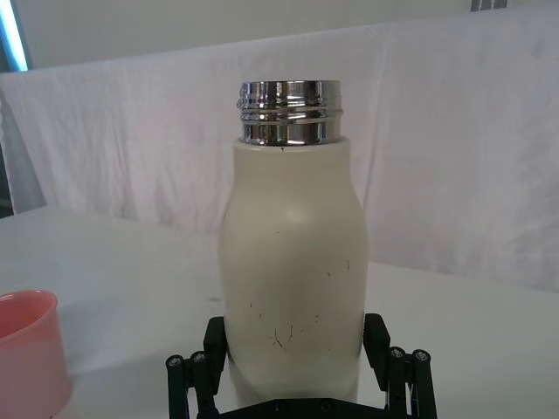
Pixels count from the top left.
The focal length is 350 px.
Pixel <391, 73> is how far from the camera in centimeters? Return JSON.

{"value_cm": 44.8}

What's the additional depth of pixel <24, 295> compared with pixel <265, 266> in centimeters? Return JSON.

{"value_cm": 14.6}

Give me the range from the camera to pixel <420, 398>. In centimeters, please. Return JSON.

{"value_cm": 13.0}

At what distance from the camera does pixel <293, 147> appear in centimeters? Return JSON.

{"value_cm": 11.7}

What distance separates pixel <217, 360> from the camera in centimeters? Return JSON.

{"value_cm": 14.9}

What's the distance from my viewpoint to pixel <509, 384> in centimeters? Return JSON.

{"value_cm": 26.4}

